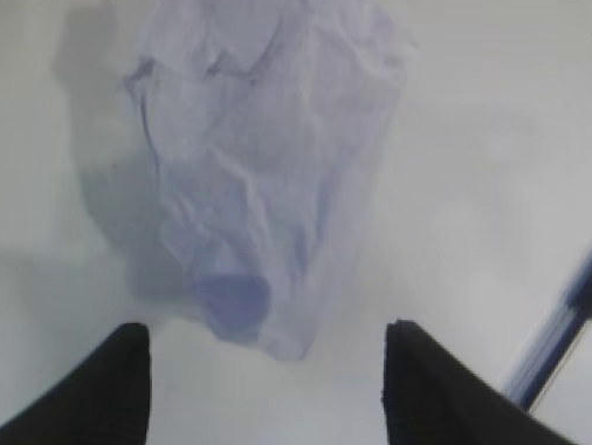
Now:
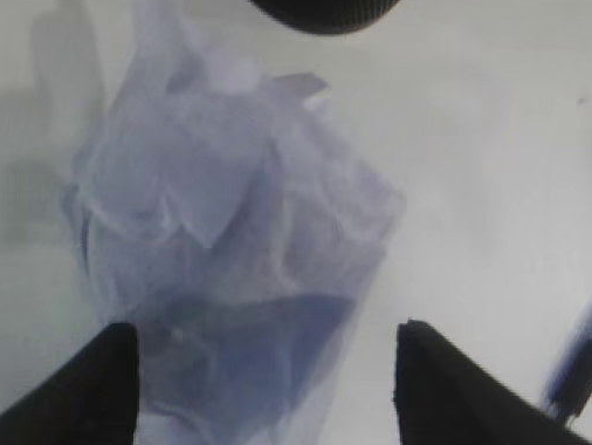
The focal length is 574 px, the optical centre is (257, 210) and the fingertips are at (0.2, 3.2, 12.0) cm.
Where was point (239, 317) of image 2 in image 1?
[273, 143]
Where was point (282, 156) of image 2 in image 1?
out of view
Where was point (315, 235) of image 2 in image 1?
[337, 69]
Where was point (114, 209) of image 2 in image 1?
[169, 49]
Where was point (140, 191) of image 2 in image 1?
[191, 33]
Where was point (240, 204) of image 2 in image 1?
[272, 36]
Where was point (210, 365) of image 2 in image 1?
[248, 192]
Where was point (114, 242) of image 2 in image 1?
[168, 89]
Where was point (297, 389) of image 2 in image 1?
[324, 220]
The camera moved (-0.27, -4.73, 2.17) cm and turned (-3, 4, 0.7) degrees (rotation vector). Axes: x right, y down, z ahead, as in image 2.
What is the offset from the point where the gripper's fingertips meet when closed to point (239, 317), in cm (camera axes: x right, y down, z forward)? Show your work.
Match in image 1: (273, 143)
Lens distortion: small
Corrected for the turn = (273, 143) rotated by (3, -4, -0.7) degrees = (232, 112)
Disparity in y = 112 - 317 = -205 px
Pixels from centre = 112 - 210 = -98 px
Depth = (focal length · move down - pixels from centre · move ahead) / disparity = (574 · (-4.73) - (-98) · 2.17) / (-205) = (-2715.02 - (-212.66)) / (-205) = -2502.36 / (-205) = 12.2 cm
Right of the camera = (x - centre x) · depth / focal length = (239 - 257) · 12.2 / 574 = -0.4 cm
Down from the camera = (y - centre y) · depth / focal length = (317 - 210) · 12.2 / 574 = 2.3 cm
Offset = (right, down, depth) - fingertips = (-0.4, 2.3, 12.2) - (0.2, 3.2, 12.0) = (-0.6, -0.9, 0.2) cm
Would closing now pinch that exact spot? yes
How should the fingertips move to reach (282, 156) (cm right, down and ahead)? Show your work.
Match in image 1: out of view, so can't triangulate
Estimated depth ≈ 11.1 cm
Right of the camera = (x - centre x) · depth / focal length = (282 - 257) · 11.1 / 574 = 0.5 cm
Down from the camera = (y - centre y) · depth / focal length = (156 - 210) · 11.1 / 574 = -1.0 cm
Offset = (right, down, depth) - fingertips = (0.5, -1.0, 11.1) - (0.2, 3.2, 12.0) = (0.3, -4.2, -0.9) cm
Would closing now pinch that exact spot? no
